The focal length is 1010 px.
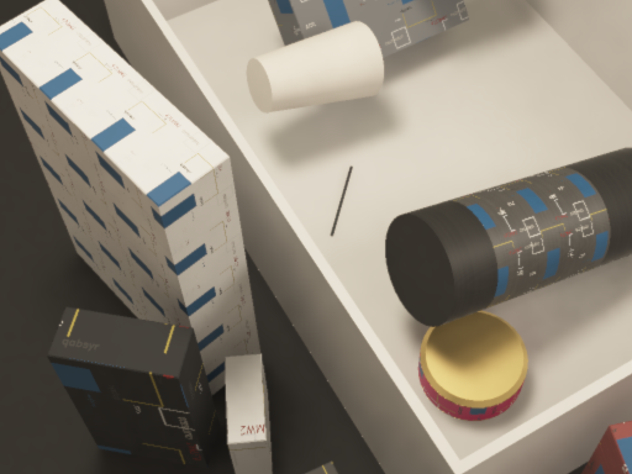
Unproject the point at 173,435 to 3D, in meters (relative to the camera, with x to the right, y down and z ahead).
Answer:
(-0.103, 0.144, 0.738)

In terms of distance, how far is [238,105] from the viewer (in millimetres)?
979

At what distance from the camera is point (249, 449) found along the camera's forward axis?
73.2 cm

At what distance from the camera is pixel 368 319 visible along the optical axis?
85.0 cm

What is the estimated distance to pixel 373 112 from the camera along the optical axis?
97.0cm

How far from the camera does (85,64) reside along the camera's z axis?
649 millimetres

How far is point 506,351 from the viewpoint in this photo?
793mm

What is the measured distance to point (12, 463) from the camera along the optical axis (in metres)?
0.794

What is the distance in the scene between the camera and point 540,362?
825 millimetres

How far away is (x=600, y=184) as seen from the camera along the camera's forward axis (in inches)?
31.22
